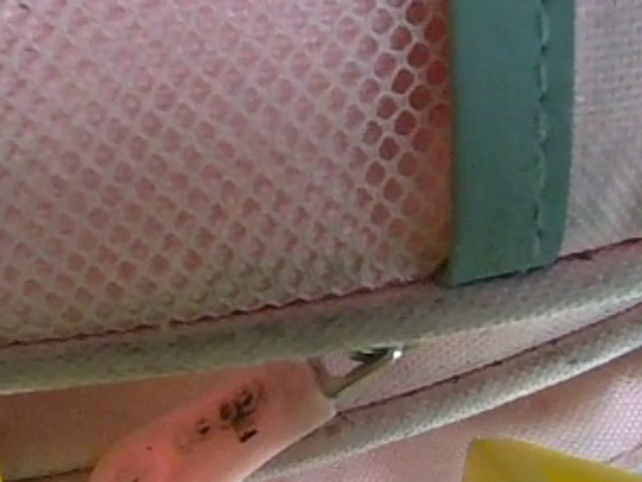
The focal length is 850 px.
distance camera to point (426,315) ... 87 millimetres
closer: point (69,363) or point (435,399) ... Point (69,363)
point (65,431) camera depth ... 90 millimetres
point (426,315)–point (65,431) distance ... 40 millimetres
